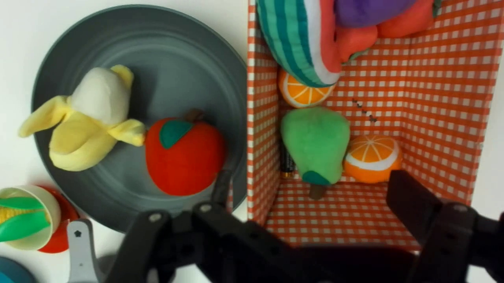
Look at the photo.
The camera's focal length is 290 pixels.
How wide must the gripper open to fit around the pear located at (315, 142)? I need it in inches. 2.4 inches.
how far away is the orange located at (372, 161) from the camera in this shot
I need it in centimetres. 27.6 centimetres.
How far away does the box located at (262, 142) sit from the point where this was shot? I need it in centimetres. 25.6 centimetres.
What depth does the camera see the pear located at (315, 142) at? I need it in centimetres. 26.7 centimetres.
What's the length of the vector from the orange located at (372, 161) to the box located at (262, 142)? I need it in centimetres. 10.9 centimetres.
